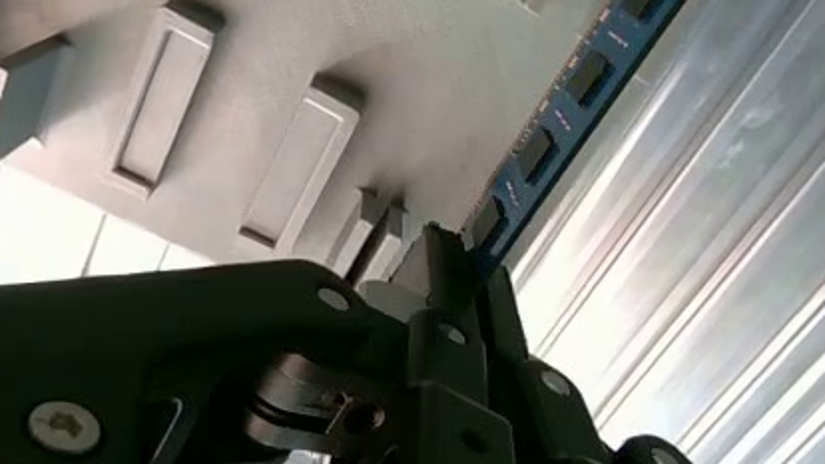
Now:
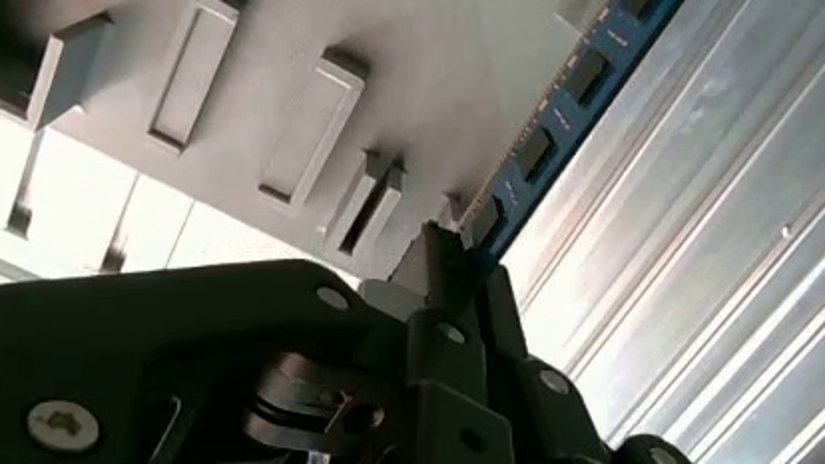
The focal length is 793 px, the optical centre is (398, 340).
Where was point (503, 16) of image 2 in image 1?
[518, 38]
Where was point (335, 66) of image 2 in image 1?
[326, 96]
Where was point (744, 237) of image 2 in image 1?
[786, 282]
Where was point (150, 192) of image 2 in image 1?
[119, 234]
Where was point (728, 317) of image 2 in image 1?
[765, 369]
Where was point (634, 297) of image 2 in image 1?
[662, 347]
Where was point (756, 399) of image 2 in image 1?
[794, 455]
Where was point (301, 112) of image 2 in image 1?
[288, 147]
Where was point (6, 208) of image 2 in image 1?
out of view
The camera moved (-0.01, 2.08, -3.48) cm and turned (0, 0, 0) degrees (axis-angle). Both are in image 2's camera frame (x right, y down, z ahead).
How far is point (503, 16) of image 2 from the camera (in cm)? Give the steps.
In image 1: (518, 38)
Lens distortion: small
Without the rotation = (518, 38) rotated by (0, 0, 0) degrees = (518, 38)
Parallax in y = 38 - 16 = 22 px
Pixels from centre = 38 - 340 = -302 px
Depth = (focal length · move down - pixels from centre · move ahead) / parallax = (793 · 2.08 - (-302) · (-3.48)) / 22 = (1649.44 - 1050.96) / 22 = 598.48 / 22 = 27.2 cm
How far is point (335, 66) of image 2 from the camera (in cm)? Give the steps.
In image 1: (326, 96)
Lens distortion: small
Without the rotation = (326, 96) rotated by (0, 0, 0) degrees = (326, 96)
Parallax in y = 96 - 66 = 30 px
Pixels from centre = 96 - 340 = -244 px
Depth = (focal length · move down - pixels from centre · move ahead) / parallax = (793 · 2.08 - (-244) · (-3.48)) / 30 = (1649.44 - 849.12) / 30 = 800.32 / 30 = 26.7 cm
